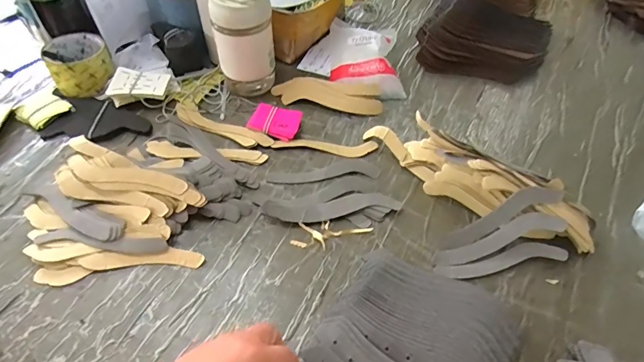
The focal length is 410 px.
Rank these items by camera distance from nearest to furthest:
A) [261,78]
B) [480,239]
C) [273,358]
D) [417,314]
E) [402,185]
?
[273,358] < [417,314] < [480,239] < [402,185] < [261,78]

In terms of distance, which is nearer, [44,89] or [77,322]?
[77,322]

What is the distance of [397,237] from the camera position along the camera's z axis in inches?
19.26

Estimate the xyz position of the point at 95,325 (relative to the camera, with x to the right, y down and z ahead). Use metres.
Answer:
(-0.230, 0.147, 0.419)

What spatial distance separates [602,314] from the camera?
429mm

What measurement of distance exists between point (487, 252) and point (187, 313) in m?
0.336

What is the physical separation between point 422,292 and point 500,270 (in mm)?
102

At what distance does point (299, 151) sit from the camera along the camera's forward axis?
1.867 ft

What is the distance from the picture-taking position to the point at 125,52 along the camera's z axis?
68.6cm

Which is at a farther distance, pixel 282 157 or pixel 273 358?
pixel 282 157

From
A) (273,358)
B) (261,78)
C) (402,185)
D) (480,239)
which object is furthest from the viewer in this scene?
(261,78)

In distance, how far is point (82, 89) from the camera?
2.022ft

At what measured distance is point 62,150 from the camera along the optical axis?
560mm

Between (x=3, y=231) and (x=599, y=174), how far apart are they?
0.751 metres

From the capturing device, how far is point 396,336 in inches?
15.80

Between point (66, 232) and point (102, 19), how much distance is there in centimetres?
33.3

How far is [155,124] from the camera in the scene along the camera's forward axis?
23.48 inches

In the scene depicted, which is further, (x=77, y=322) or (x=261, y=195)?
(x=261, y=195)

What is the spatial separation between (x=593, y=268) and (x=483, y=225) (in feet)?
0.424

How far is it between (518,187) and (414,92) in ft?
0.783

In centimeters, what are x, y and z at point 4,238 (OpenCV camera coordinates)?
(-37.0, 6.7, 48.2)

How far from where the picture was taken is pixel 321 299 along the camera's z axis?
1.445 feet

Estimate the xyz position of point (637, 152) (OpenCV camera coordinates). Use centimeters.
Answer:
(44.2, -4.0, 57.9)
